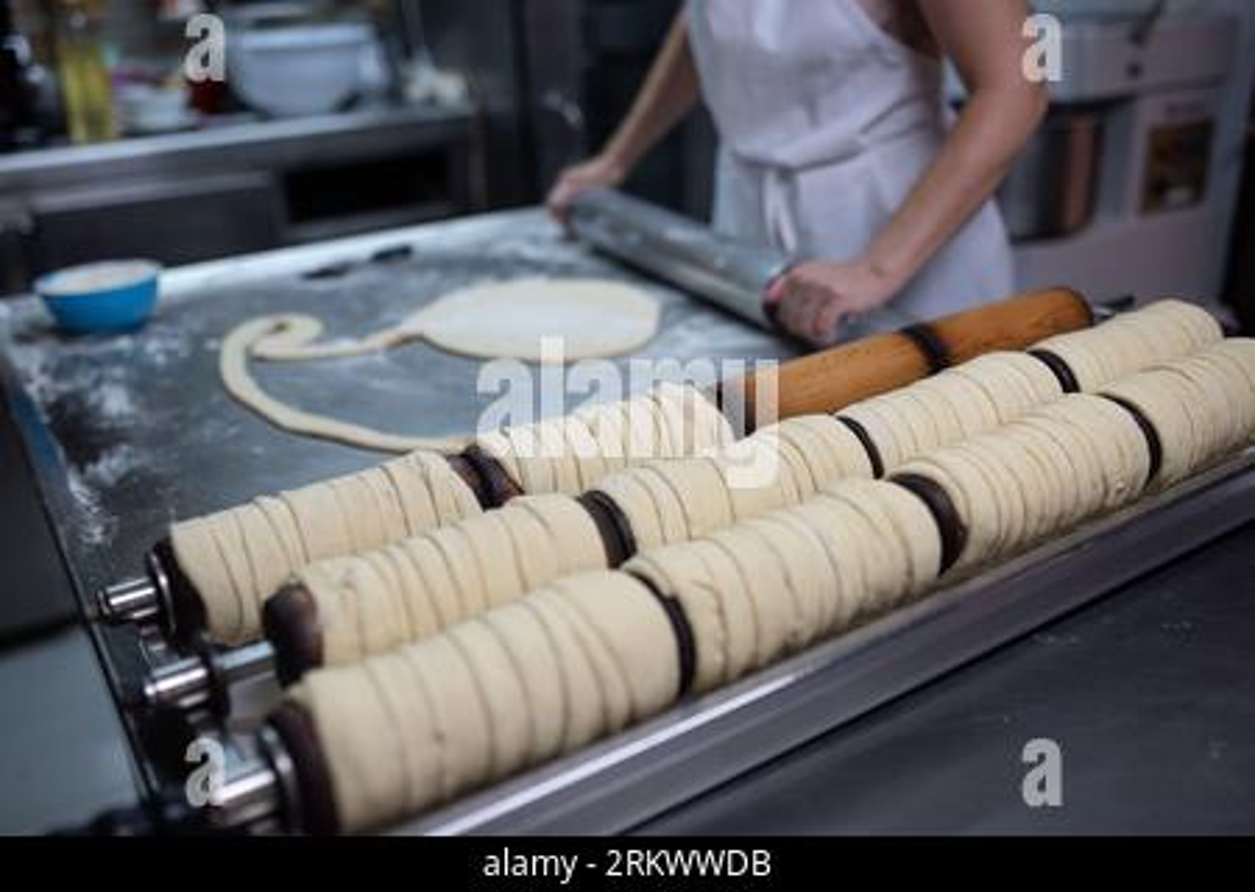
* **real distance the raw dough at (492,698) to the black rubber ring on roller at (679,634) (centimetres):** 9.7
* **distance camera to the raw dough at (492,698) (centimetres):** 74.7
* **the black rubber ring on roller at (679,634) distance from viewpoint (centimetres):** 78.2
